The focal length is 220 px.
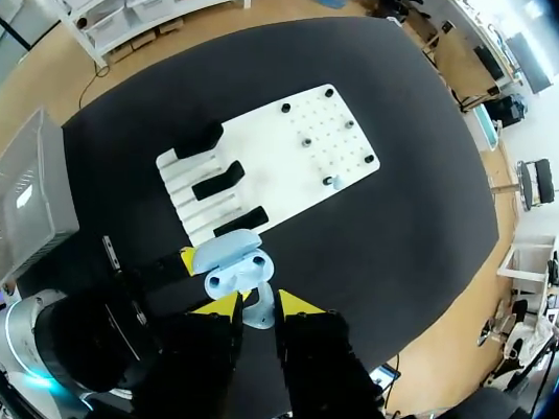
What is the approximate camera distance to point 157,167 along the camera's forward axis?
0.274m

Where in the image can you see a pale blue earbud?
(258, 312)

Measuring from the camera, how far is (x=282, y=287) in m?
0.290

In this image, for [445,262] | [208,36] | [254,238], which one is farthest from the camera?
[208,36]

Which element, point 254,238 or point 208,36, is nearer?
point 254,238

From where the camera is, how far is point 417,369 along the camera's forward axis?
894 mm

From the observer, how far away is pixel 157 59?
40.18 inches

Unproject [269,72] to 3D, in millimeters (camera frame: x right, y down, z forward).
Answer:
(-14, -220, 306)

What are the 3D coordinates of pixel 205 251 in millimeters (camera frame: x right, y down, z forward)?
(-47, 27, 134)

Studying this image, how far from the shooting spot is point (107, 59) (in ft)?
3.034

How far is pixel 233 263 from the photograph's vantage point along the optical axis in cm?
14.2

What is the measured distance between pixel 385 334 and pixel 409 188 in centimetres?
25.6

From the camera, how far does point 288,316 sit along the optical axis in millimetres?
86

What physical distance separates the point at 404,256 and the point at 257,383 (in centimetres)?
31.9

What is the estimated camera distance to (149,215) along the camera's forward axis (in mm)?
269

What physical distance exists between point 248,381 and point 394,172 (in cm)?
41.2

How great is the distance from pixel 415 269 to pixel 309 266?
0.657ft

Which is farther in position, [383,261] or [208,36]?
[208,36]
